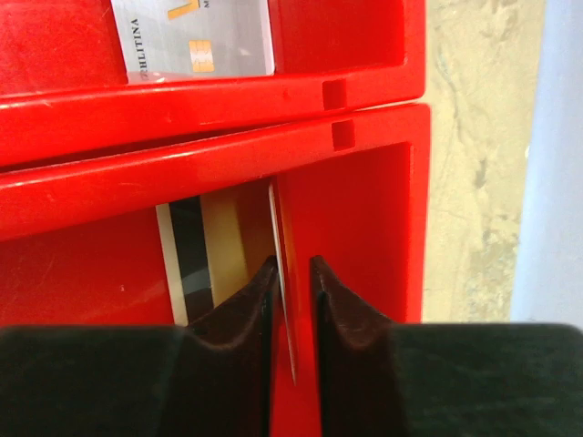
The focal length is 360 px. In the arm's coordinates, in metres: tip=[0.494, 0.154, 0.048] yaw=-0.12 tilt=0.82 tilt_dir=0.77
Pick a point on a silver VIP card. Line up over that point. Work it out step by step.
Silver VIP card: at (201, 38)
Spot straight below the gripper: (264, 243)
Offset right in the image ≈ -0.025 m
Offset up in the image ≈ 0.087 m
Image right, in the arm's axes = (cos(yaw), sin(yaw)) = (cos(-0.12), sin(-0.12)) = (0.993, -0.120)
Image up, in the arm's axes = (-sin(yaw), cos(yaw)) = (0.120, 0.993)
Move = offset right × image right + offset up × image up = -0.025 × (0.993, -0.120) + 0.087 × (0.120, 0.993) = (-0.014, 0.089) m
New position = tip + move = (0.494, 0.154) + (-0.014, 0.089) = (0.480, 0.243) m
Distance to move = √((-0.014)² + 0.089²) = 0.090 m
Lined up before the move (within 0.02 m)? 0.090 ≥ 0.02, so no
